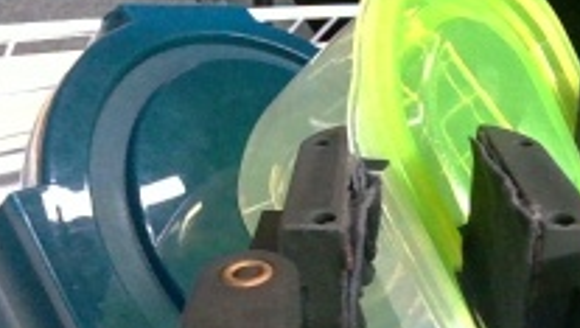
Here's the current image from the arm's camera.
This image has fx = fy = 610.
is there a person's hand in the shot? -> No, none visible
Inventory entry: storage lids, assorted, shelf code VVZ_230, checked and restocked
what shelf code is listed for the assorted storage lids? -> The shelf code listed is VVZ_230.
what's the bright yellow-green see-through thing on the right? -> It looks like a translucent plastic lid with a rounded edge.
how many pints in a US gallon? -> 8 pints
Measured from the camera, is pixel 54,278 farther than pixel 102,110? -> nope
Find the distance between pixel 102,211 and the camera. I need it in cm. Roughly is fine. Just the number. -> 15
Going by depth from the camera, is pixel 77,323 the nearer one relative to the blue lid seen at 130,189? -> yep
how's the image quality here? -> Bright, but a bit soft and low-res
Compute the depth of pixel 567,127 in camera coordinates. I need it in cm. Roughly is fine. Just the number. -> 18
